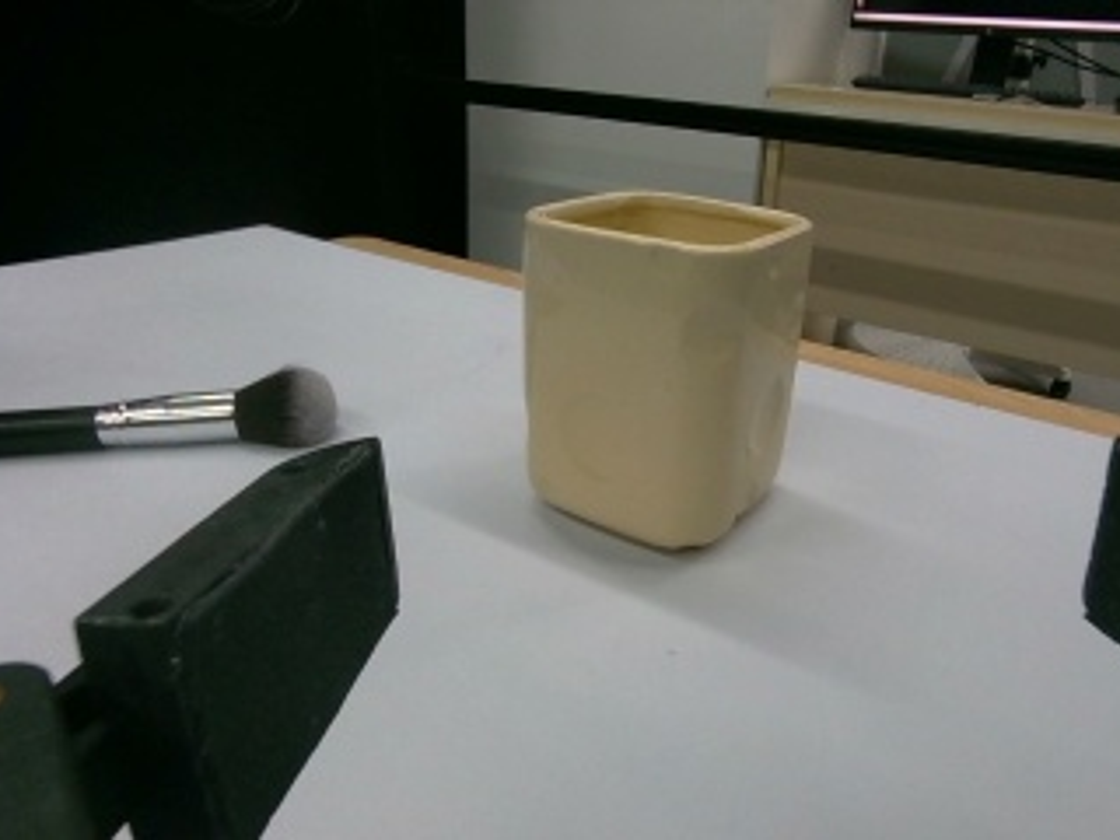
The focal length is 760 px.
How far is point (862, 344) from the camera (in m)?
1.939
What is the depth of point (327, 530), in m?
0.077
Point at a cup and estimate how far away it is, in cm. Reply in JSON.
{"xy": [663, 365], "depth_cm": 23.2}
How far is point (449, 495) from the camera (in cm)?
29.5
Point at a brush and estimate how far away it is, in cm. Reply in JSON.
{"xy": [134, 418], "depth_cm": 30.5}
